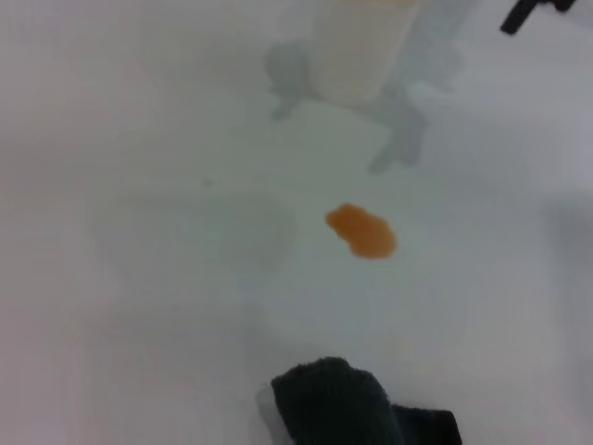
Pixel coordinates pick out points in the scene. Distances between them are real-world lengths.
Q1. Measure the straight-line distance from the spot at (357, 133) to the spot at (238, 200).
A1. Looks like 10.4cm.

Q2. Camera distance of the spot at (324, 19)?
A2. 34.3cm or so.

Q3. does the spot at (238, 200) sit closer to the lens than the spot at (521, 84) does
True or false?
A3. true

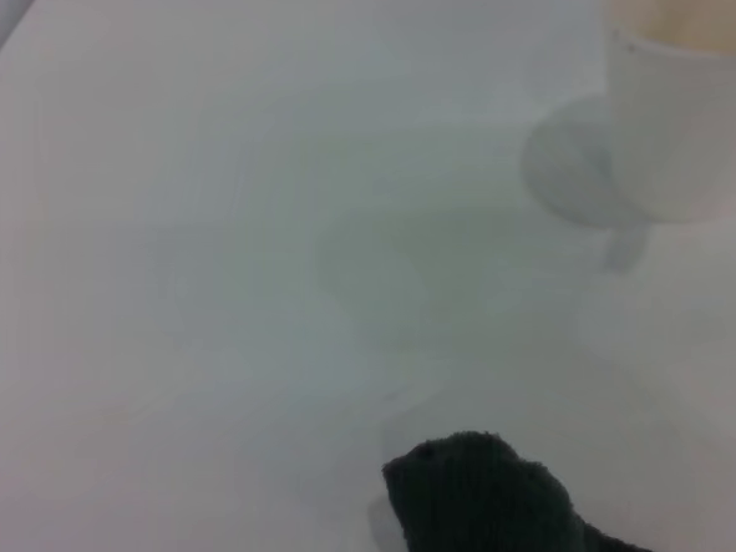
Q4. Measure the straight-line distance from the spot at (117, 505) to the spot at (463, 285).
A4. Looks like 13.9cm.

Q5. Camera distance of the spot at (463, 285)?
A5. 27.4cm or so.

Q6. does the spot at (117, 505) sit closer to the lens than the spot at (178, 57) does
True or false?
A6. true

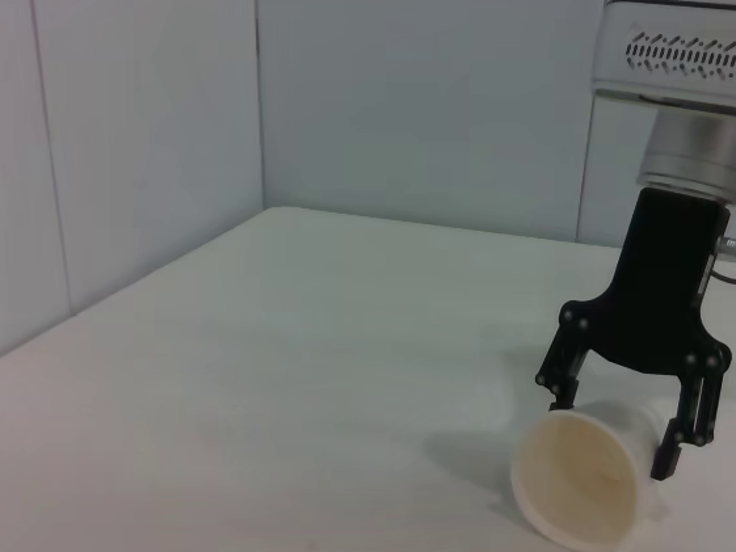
Q7. Measure the straight-line distance from the spot at (81, 405) to the spot at (391, 164).
A7. Looks like 49.1cm.

Q8. Camera distance of the spot at (734, 475)?
A8. 48.7cm or so.

Q9. does the spot at (529, 269) sit closer to the lens than the spot at (722, 391) does
True or false?
A9. false

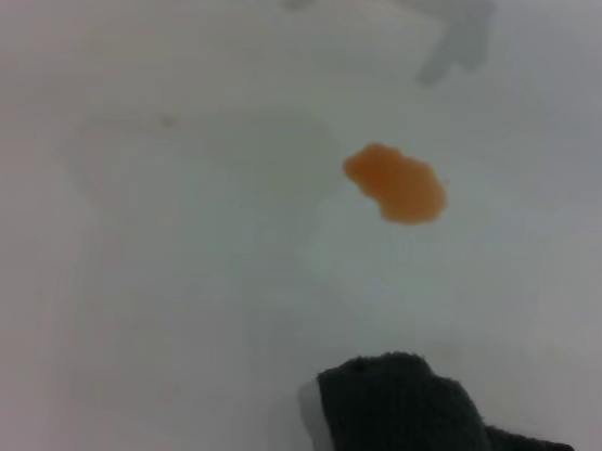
Q10. Measure the straight-line distance from the spot at (24, 170) to the spot at (304, 132).
A10. Looks like 10.6cm.

Q11. Camera distance of the spot at (276, 407)?
A11. 20.6cm or so.

Q12. does the spot at (279, 76) sit closer to the lens than the spot at (24, 170) does
True or false?
A12. false

